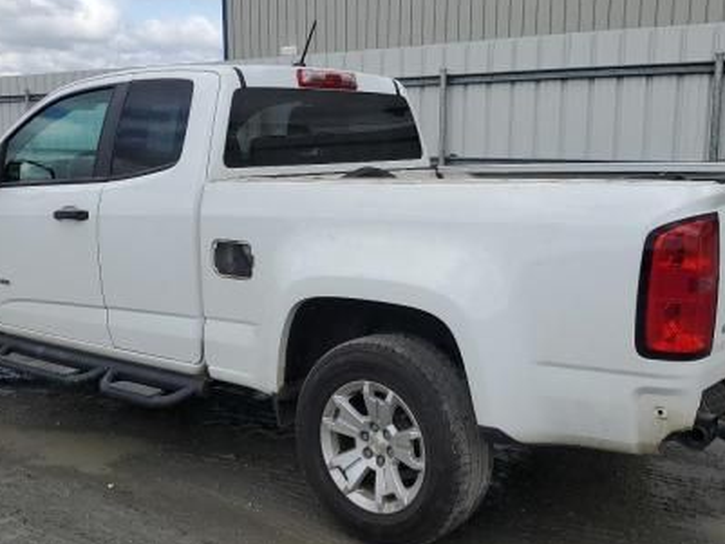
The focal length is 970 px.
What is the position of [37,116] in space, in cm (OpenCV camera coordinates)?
(-174, -83, 524)

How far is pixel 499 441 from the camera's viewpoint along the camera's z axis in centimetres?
348

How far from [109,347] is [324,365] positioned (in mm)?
1475

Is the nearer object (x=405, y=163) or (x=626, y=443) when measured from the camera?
(x=626, y=443)

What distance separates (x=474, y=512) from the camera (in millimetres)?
3868

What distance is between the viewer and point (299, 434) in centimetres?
394

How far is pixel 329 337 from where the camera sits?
4.20 meters

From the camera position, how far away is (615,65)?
9448mm

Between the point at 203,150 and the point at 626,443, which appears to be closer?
the point at 626,443

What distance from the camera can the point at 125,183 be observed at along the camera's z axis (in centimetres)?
456

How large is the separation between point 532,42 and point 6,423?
6710 mm

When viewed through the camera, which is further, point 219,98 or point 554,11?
point 554,11

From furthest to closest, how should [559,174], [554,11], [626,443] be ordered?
[554,11]
[559,174]
[626,443]

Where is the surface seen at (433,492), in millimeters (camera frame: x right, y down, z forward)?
(258, 807, 3532)

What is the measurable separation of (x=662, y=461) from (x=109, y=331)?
9.19ft

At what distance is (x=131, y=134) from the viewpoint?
15.4 feet

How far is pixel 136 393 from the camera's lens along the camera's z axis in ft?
15.1

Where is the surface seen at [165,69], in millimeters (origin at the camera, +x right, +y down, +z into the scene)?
(-939, -963, 4682)

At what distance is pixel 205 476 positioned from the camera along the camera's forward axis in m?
4.61

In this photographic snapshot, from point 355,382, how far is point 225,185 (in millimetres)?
1062

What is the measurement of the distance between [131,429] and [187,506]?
1.24 meters

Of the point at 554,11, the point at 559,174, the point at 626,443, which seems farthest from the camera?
the point at 554,11

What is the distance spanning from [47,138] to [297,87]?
4.65 feet
